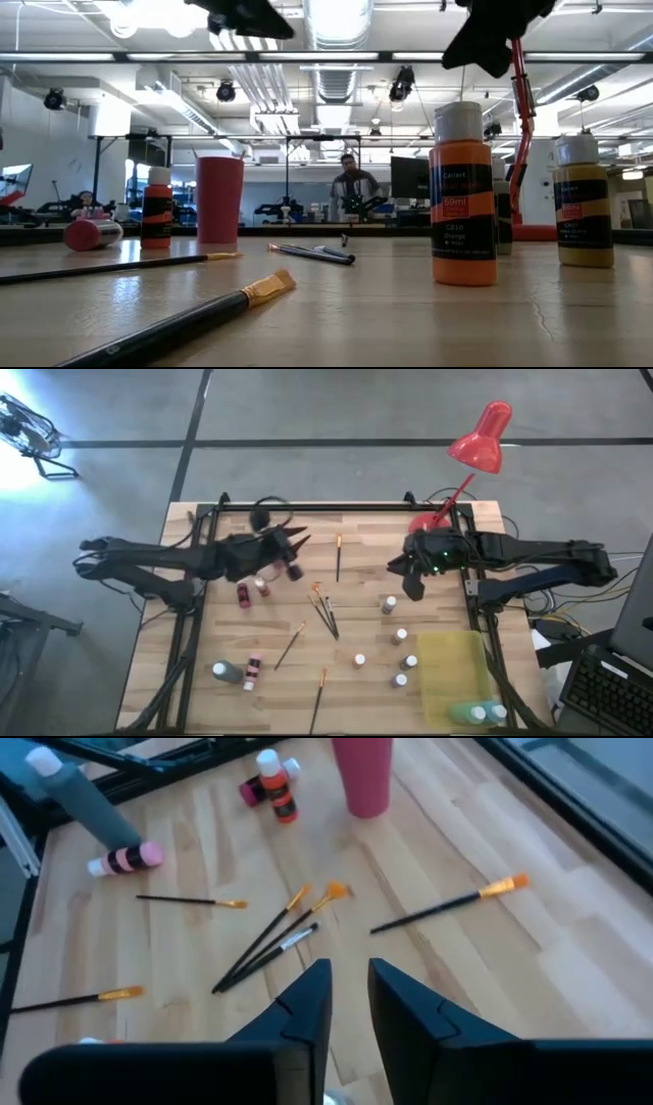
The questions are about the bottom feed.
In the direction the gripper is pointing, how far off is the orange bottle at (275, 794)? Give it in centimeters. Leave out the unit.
38.1
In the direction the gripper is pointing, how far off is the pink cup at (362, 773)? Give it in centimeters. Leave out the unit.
34.6
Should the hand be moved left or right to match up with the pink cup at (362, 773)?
right
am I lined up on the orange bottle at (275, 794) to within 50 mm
No.
